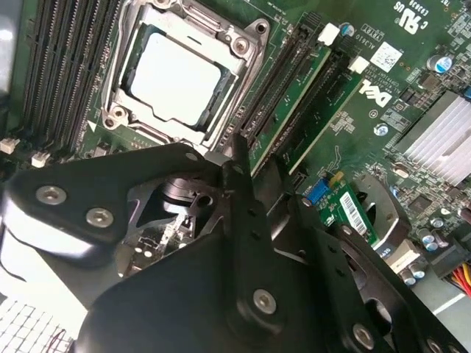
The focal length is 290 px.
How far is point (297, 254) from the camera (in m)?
0.10
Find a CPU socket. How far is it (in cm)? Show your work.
Pixel: (187, 65)
Edge pixels: (112, 58), (248, 88)
Span in the image = √((248 − 112)² + (88 − 58)²) = 139 px
Real span ≈ 7.9 cm
Depth = focal length × real span / span in the image = 290 × 7.9 / 139 = 16.5 cm
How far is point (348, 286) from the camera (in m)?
0.08
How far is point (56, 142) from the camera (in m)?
0.19
